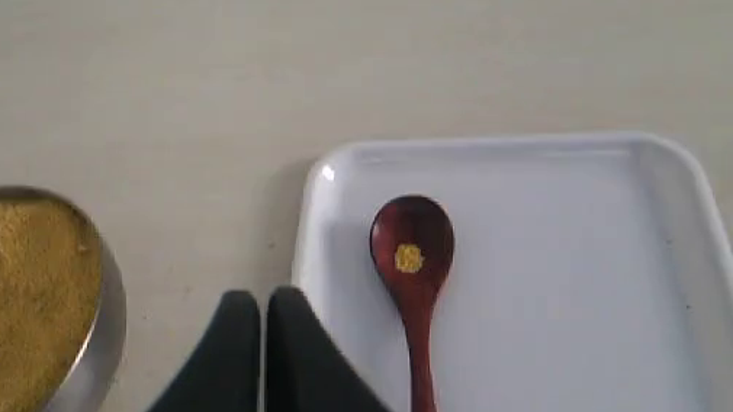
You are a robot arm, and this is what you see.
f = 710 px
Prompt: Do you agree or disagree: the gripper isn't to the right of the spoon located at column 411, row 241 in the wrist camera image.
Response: Agree

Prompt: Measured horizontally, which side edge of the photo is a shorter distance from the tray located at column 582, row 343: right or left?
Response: Right

